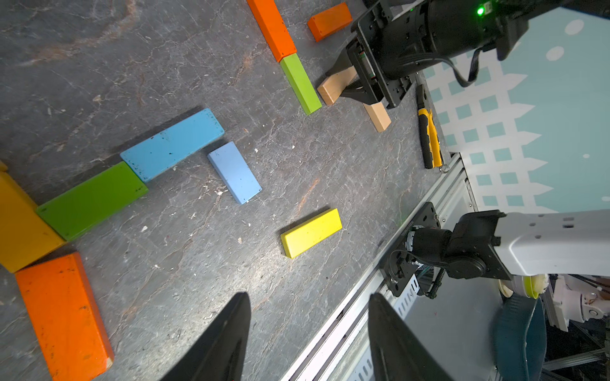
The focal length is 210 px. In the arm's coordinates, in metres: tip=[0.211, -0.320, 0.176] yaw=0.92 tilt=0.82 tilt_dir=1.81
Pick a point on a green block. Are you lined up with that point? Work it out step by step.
Green block: pixel (98, 197)
Spot straight below the gripper: (223, 253)
Gap right in the picture ≈ -0.101 m
Gap up in the picture ≈ 0.051 m
Picture right, in the arm's axes = (cos(yaw), sin(yaw)) = (cos(0.92), sin(0.92)) = (0.606, 0.796)
Picture up, in the arm's axes = (-sin(yaw), cos(yaw)) = (-0.796, 0.606)
Move = gap right × picture right + gap up × picture up = -0.101 × (0.606, 0.796) + 0.051 × (-0.796, 0.606) = (-0.102, -0.049) m
New position = tip + move = (0.211, -0.320) + (-0.102, -0.049) = (0.109, -0.369) m
Distance to move = √((-0.102)² + (-0.049)²) = 0.113 m
Lined up (within 0.02 m)? 0.113 ≥ 0.02, so no
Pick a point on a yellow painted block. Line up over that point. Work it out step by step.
Yellow painted block: pixel (318, 228)
Spot straight below the gripper: (223, 253)
Gap right in the picture ≈ 0.115 m
Gap up in the picture ≈ 0.022 m
Picture right, in the arm's axes = (cos(yaw), sin(yaw)) = (cos(0.92), sin(0.92)) = (0.606, 0.796)
Picture up, in the arm's axes = (-sin(yaw), cos(yaw)) = (-0.796, 0.606)
Move = gap right × picture right + gap up × picture up = 0.115 × (0.606, 0.796) + 0.022 × (-0.796, 0.606) = (0.052, 0.105) m
New position = tip + move = (0.211, -0.320) + (0.052, 0.105) = (0.263, -0.215) m
Distance to move = √(0.052² + 0.105²) = 0.117 m
Lined up to begin with (within 0.02 m)? 0.117 ≥ 0.02, so no
